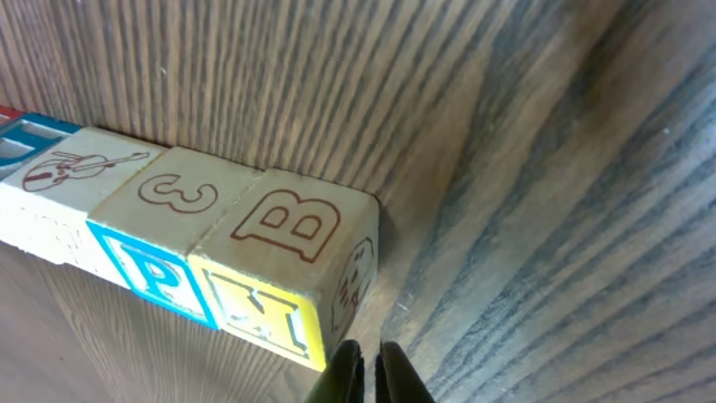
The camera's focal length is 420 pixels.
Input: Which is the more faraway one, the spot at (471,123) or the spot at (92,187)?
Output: The spot at (92,187), I'd say.
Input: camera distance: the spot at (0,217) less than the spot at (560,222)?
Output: No.
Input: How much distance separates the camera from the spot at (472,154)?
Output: About 0.077 m from the camera.
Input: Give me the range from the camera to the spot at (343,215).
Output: Close to 0.090 m.
